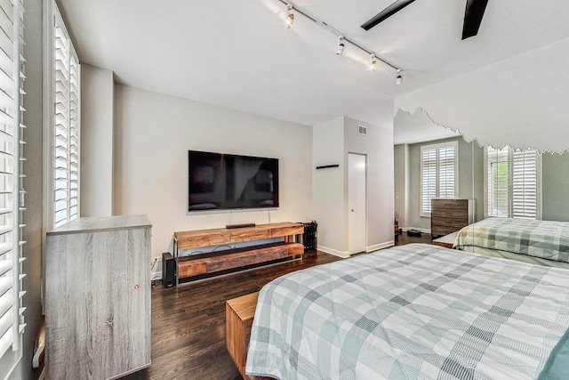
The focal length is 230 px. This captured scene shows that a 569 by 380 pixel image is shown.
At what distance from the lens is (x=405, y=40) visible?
2186mm

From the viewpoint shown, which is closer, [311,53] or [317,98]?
[311,53]

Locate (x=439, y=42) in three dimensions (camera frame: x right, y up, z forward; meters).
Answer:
(1.48, 1.41, 2.21)

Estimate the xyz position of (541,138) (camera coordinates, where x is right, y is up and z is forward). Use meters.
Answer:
(2.48, 0.50, 2.23)

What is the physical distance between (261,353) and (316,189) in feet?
12.8

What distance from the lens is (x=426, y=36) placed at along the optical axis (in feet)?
6.95

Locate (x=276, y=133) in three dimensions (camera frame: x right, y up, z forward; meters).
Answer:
(-0.16, 1.11, 4.50)

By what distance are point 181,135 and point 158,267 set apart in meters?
1.95

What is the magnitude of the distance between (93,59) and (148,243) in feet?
7.74

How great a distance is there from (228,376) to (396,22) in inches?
120

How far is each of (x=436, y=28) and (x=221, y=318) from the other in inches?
131

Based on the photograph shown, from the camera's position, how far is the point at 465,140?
2.77 m

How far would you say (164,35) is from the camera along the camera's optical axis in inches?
83.1

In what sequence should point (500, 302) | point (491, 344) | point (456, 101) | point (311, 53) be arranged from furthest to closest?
1. point (456, 101)
2. point (311, 53)
3. point (500, 302)
4. point (491, 344)

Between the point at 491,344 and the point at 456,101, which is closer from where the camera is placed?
the point at 491,344

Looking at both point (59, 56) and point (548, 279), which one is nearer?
point (548, 279)

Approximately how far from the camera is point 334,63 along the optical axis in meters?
2.56

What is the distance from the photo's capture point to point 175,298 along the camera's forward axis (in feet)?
8.97

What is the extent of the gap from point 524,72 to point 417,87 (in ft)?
3.48

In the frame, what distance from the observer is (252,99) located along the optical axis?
356 cm

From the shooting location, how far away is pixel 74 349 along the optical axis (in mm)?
1271

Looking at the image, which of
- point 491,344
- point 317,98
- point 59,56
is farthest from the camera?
point 317,98

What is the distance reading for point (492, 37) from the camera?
214 cm
